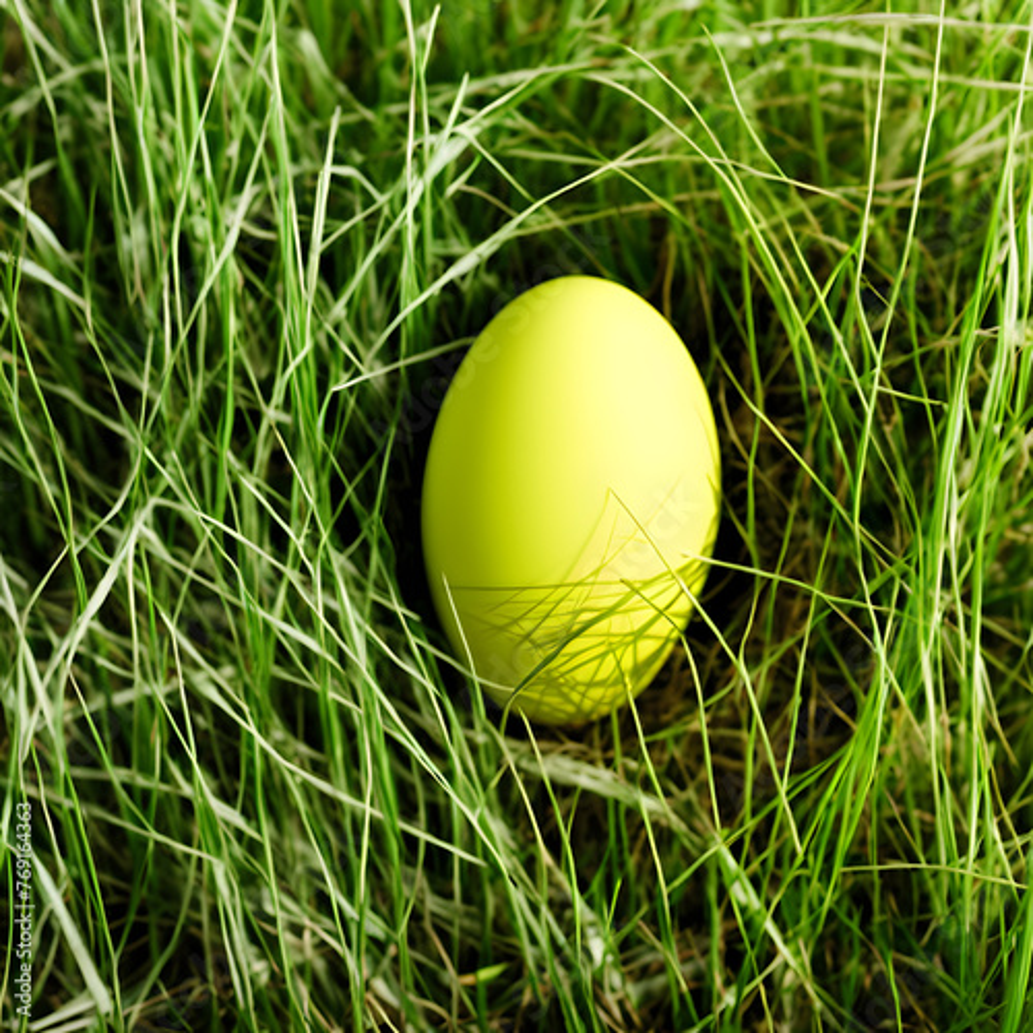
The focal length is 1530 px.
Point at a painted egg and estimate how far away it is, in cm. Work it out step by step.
Location: (571, 501)
Opposite edges: (550, 720), (591, 277)
Size in pixels = sqrt((591 - 550)**2 + (720 - 277)**2) = 445 px
Actual size ~ 5.9 cm
Distance from the camera = focal length * actual size / size in pixels = 1530 * 5.9 / 445 = 20.3 cm
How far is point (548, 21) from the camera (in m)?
0.232
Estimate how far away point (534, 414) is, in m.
0.201
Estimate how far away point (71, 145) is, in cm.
22.7
